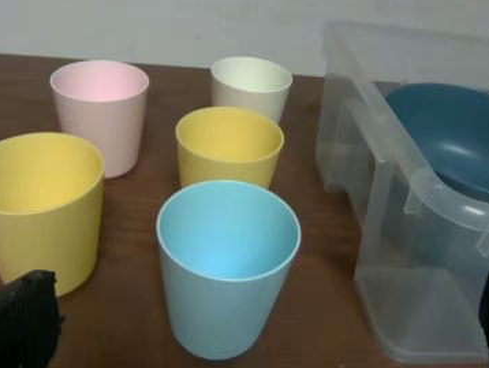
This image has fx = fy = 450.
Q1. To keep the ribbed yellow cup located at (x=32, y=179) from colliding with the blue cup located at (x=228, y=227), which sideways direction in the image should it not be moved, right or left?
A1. right

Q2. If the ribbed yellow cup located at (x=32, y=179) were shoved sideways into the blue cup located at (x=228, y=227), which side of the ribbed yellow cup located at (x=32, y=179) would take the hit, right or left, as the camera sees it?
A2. right

